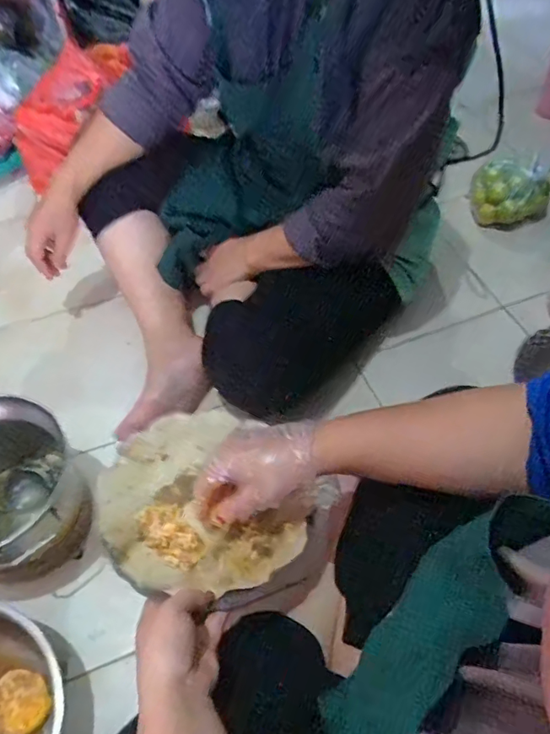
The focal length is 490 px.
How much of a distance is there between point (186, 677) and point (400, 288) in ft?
2.063

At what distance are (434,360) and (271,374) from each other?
29.2 cm

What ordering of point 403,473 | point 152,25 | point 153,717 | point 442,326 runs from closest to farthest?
point 153,717 < point 403,473 < point 152,25 < point 442,326

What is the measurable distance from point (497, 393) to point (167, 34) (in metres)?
0.653

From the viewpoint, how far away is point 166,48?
74.8cm

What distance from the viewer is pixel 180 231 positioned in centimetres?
82.5

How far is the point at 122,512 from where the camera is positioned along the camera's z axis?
1.652 feet

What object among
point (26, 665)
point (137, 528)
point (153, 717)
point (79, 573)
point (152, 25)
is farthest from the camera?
point (152, 25)

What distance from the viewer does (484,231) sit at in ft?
3.274

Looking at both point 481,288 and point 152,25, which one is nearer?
point 152,25

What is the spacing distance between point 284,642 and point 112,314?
0.626 m

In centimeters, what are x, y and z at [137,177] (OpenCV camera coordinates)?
(-21.8, -29.5, 83.7)

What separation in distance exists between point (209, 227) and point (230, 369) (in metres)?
0.245

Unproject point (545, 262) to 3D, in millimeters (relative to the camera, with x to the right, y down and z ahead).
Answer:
(517, -193, 959)

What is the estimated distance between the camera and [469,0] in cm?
55.2

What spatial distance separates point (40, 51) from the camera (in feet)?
4.623

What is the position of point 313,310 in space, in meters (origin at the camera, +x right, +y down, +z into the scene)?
(0.059, -0.080, 0.759)

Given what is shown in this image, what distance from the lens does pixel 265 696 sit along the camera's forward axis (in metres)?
0.428

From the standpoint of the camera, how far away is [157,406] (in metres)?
0.713

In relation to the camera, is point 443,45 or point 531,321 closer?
point 443,45

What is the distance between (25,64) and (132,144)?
0.641 metres

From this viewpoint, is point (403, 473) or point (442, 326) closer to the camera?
point (403, 473)

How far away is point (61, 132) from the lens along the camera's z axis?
3.341 feet
